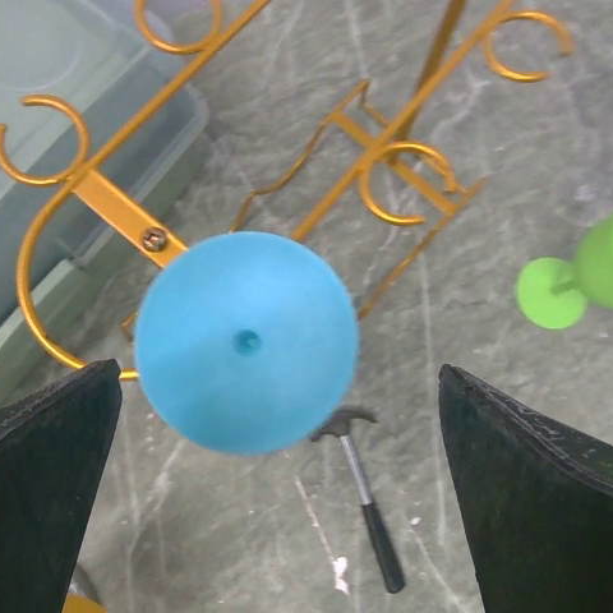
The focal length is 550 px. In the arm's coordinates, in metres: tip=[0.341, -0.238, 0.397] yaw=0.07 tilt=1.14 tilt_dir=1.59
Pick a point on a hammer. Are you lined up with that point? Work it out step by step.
Hammer: pixel (397, 580)
Going straight down, the gripper lands at: (270, 388)
Gap right in the picture ≈ 0.137 m
Gap up in the picture ≈ -0.134 m
Picture right, in the arm's axes = (cos(yaw), sin(yaw)) = (cos(0.07), sin(0.07)) = (0.998, 0.070)
Picture up, in the arm's axes = (-sin(yaw), cos(yaw)) = (-0.070, 0.998)
Move = gap right · picture right + gap up · picture up = 0.137 · (0.998, 0.070) + (-0.134) · (-0.070, 0.998) = (0.146, -0.124) m
New position = tip + move = (0.341, -0.238) + (0.146, -0.124) = (0.487, -0.362) m
Distance to move = √(0.146² + (-0.124)²) = 0.192 m
Lined up (within 0.02 m)? 0.192 ≥ 0.02, so no
